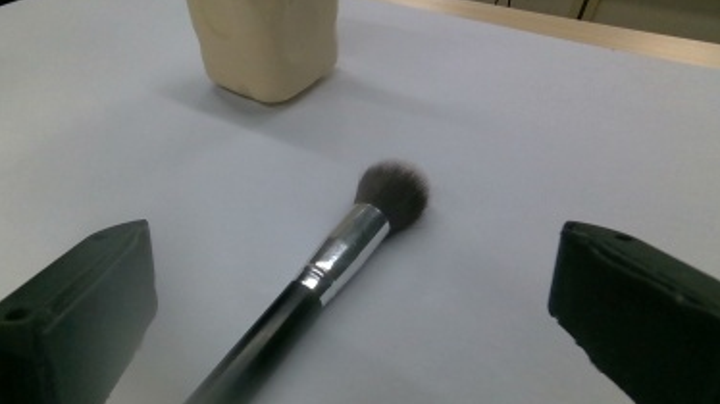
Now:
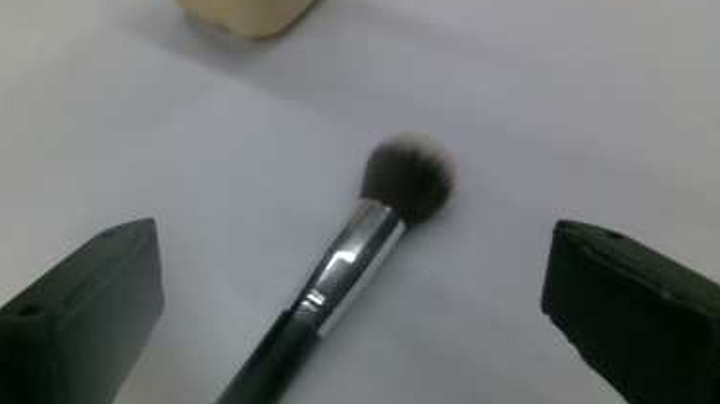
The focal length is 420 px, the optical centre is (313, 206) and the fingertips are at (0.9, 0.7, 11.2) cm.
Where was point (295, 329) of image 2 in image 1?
[297, 297]
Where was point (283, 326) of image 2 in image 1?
[286, 296]
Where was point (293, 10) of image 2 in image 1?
[302, 83]
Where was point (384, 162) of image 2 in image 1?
[373, 176]
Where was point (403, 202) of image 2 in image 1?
[390, 207]
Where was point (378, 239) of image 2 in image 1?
[367, 234]
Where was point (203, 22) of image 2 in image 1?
[228, 91]
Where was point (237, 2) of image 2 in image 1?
[259, 72]
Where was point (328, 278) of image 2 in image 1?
[327, 259]
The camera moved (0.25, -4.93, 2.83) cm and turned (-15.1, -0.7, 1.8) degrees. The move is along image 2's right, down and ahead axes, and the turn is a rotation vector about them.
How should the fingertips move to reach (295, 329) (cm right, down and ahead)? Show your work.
In image 1: (297, 297)
Lens distortion: small
Corrected for the turn = (297, 297) rotated by (15.1, 0.7, -1.8) degrees = (304, 185)
Parallax in y = 185 - 329 = -144 px
Pixels from centre = 185 - 206 = -21 px
Depth = (focal length * move down - pixels from centre * move ahead) / parallax = (420 * (-4.93) - (-21) * 2.83) / (-144) = (-2070.6 - (-59.43)) / (-144) = -2011.17 / (-144) = 14.0 cm
Right of the camera = (x - centre x) * depth / focal length = (295 - 313) * 14.0 / 420 = -0.6 cm
Down from the camera = (y - centre y) * depth / focal length = (329 - 206) * 14.0 / 420 = 4.1 cm
Offset = (right, down, depth) - fingertips = (-0.6, 4.1, 14.0) - (0.9, 0.7, 11.2) = (-1.5, 3.4, 2.8) cm
Between the fingers? no
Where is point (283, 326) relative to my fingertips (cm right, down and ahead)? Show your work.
In image 1: (286, 296)
Lens distortion: small
Corrected for the turn = (286, 296) rotated by (15.1, 0.7, -1.8) degrees = (293, 185)
Parallax in y = 185 - 326 = -141 px
Pixels from centre = 185 - 206 = -21 px
Depth = (focal length * move down - pixels from centre * move ahead) / parallax = (420 * (-4.93) - (-21) * 2.83) / (-141) = (-2070.6 - (-59.43)) / (-141) = -2011.17 / (-141) = 14.3 cm
Right of the camera = (x - centre x) * depth / focal length = (283 - 313) * 14.3 / 420 = -1.0 cm
Down from the camera = (y - centre y) * depth / focal length = (326 - 206) * 14.3 / 420 = 4.1 cm
Offset = (right, down, depth) - fingertips = (-1.0, 4.1, 14.3) - (0.9, 0.7, 11.2) = (-1.9, 3.4, 3.1) cm
Between the fingers? no
